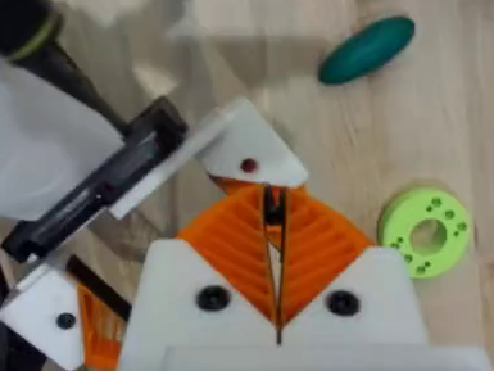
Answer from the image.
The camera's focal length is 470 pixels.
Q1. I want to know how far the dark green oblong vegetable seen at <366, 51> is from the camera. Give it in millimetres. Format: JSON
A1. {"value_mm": 387}

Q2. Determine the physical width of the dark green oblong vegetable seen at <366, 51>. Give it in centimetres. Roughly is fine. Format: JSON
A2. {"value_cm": 4}

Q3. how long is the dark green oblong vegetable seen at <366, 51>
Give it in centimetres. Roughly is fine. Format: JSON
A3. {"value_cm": 9}

